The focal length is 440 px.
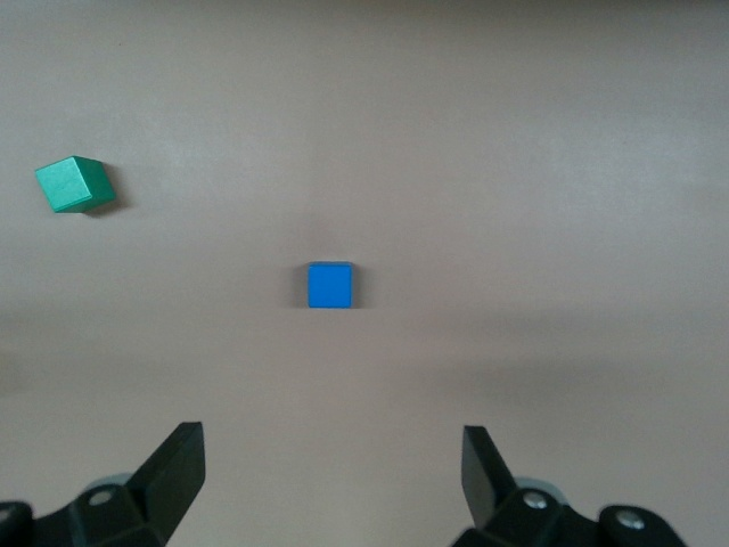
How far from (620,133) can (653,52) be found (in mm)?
101

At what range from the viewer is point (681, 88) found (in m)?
0.534

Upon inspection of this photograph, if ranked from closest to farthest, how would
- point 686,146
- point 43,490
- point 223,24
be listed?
point 223,24 < point 686,146 < point 43,490

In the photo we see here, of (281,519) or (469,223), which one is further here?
(281,519)

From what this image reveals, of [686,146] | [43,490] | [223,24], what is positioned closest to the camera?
[223,24]

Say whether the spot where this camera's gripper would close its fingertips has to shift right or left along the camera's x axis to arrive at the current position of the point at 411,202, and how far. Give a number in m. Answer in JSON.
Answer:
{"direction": "right", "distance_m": 0.065}

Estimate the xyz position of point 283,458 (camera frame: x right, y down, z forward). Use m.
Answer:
(-0.113, 0.245, 0.587)

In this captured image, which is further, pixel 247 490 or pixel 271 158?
pixel 247 490

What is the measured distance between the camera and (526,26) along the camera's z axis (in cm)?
51.9

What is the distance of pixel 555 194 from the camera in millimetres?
547

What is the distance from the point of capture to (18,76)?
1.680 feet

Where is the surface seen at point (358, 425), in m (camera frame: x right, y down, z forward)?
(-0.012, 0.199, 0.583)

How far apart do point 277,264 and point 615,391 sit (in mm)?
477

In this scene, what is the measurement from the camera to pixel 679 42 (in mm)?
527

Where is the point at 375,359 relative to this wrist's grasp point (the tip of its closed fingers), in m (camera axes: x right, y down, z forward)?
(0.021, 0.049, 0.407)

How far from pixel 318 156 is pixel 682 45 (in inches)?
18.10

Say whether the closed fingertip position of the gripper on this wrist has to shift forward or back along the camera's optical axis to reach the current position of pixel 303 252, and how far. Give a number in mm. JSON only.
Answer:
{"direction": "forward", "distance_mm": 385}

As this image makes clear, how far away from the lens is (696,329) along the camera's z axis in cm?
57.6

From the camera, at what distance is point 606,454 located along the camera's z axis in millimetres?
598

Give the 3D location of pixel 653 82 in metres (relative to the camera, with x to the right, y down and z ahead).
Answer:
(0.348, -0.235, 0.532)

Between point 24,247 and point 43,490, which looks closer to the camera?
point 24,247

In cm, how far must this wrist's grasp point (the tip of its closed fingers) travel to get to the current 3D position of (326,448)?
45.8

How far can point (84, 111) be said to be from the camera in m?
0.519

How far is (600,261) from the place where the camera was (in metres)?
0.560

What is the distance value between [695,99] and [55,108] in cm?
77.3

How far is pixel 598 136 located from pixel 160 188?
54.1 centimetres

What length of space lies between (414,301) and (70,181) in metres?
0.419
